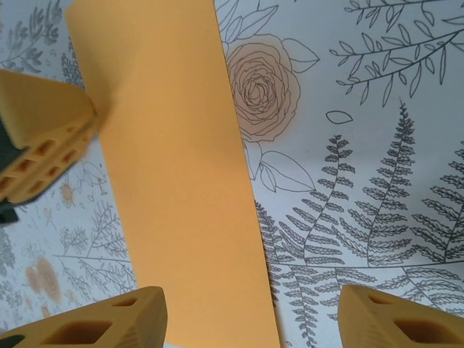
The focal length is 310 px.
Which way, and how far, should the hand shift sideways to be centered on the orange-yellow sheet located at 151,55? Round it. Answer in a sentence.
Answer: Measured sideways from the fingers, the position of the orange-yellow sheet located at 151,55 is 5 centimeters left.
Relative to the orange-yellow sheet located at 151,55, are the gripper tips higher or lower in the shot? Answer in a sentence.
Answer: The gripper tips are lower in the shot.
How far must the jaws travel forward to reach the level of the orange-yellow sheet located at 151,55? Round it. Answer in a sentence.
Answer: The remaining forward travel before the fingers are even with the orange-yellow sheet located at 151,55 is 9 centimeters.
